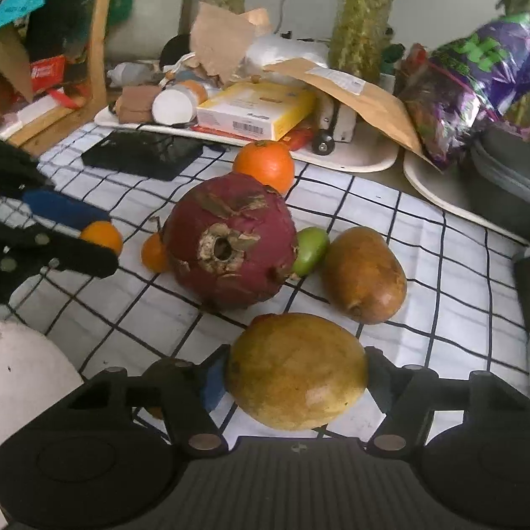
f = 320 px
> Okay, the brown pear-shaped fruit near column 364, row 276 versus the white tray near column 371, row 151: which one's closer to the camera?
brown pear-shaped fruit
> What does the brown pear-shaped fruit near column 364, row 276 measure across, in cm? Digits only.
4.8
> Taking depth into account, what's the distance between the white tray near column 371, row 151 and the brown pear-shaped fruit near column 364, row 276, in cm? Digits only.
20.8
